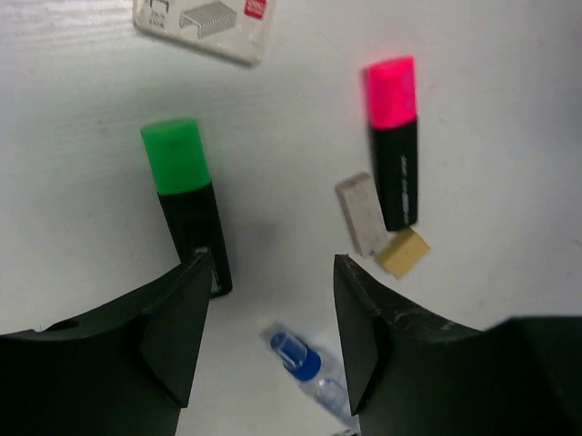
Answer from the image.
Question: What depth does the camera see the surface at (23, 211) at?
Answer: 0.173 m

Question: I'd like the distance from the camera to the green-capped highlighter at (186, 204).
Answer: 0.180 m

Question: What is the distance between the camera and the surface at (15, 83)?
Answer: 0.150 m

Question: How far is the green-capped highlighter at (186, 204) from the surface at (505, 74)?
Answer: 0.209 m

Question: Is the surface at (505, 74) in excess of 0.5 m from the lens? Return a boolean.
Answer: False

